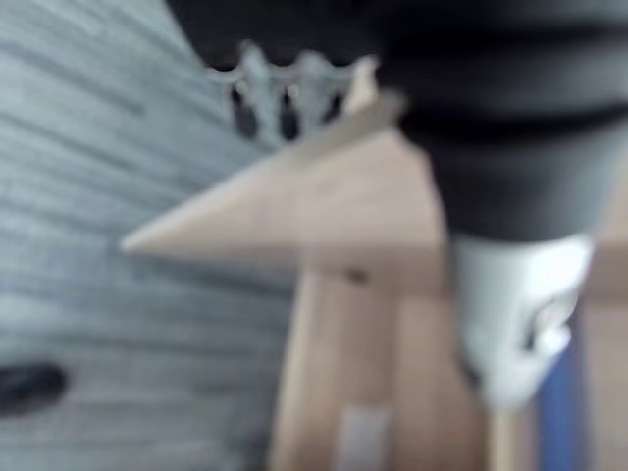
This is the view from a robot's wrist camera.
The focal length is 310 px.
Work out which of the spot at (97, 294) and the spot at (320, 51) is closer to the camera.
The spot at (320, 51)
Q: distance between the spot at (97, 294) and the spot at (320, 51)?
26.2 inches
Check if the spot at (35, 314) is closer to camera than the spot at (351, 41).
No
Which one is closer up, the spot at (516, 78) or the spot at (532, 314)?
The spot at (516, 78)
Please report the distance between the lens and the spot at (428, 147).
2.8 inches
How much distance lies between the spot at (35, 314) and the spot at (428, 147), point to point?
27.3 inches
